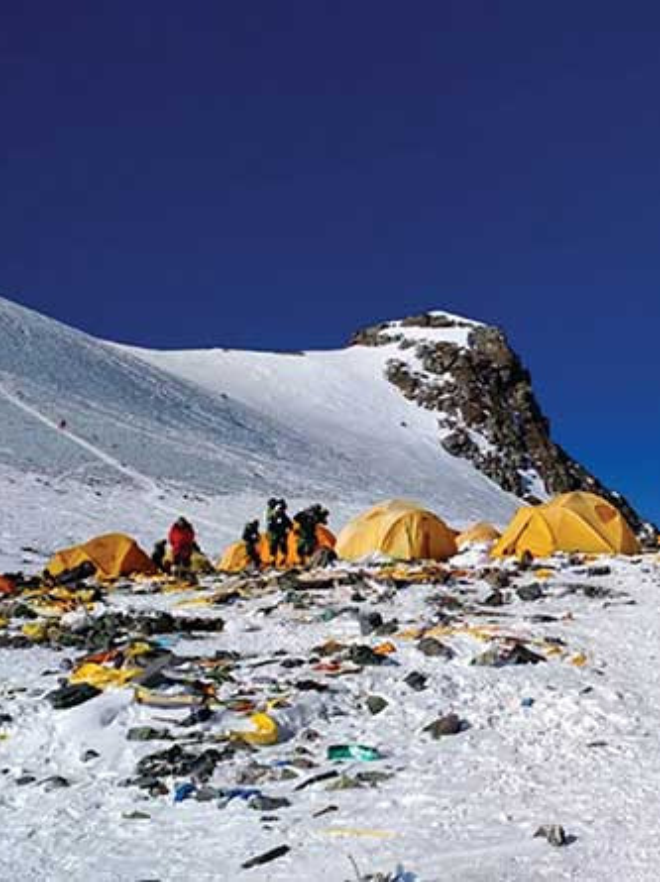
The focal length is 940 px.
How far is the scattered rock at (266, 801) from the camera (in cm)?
772.7
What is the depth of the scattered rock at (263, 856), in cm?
677.3
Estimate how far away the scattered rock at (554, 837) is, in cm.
681.6
